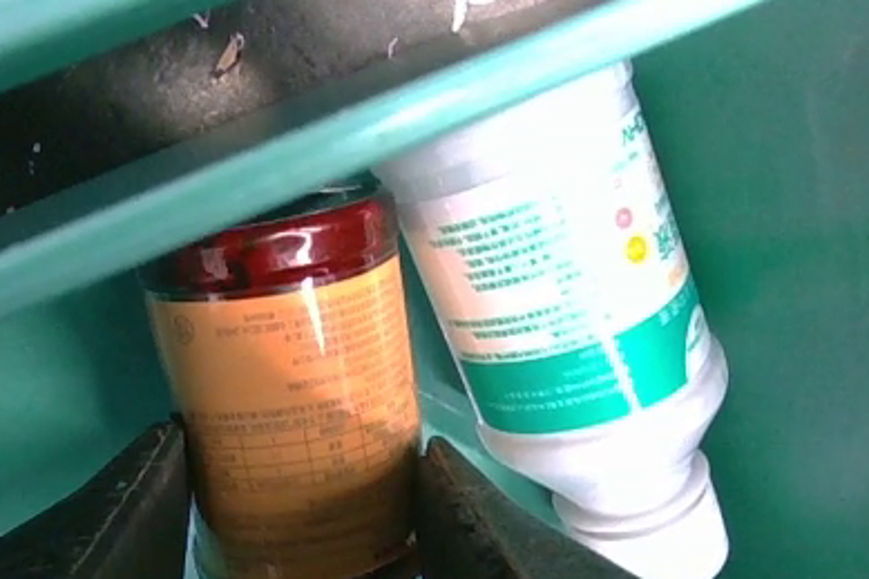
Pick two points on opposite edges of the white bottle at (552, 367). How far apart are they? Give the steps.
Physical size: about 4.0 cm
Edges: (472, 399), (699, 310)
Apparent size = sqrt((699 - 472)^2 + (399 - 310)^2) = 244 px
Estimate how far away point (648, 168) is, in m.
0.137
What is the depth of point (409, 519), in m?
0.141
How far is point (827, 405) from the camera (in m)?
0.146
